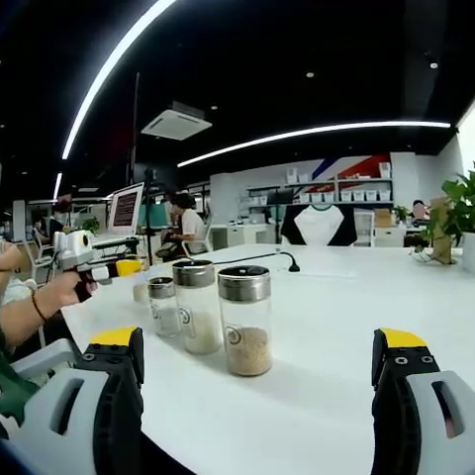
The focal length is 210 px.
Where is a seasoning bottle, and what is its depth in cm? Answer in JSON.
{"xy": [243, 284], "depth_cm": 18.4}
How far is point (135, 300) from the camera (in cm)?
40.1
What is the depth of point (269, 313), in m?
0.204
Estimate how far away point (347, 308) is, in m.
0.357
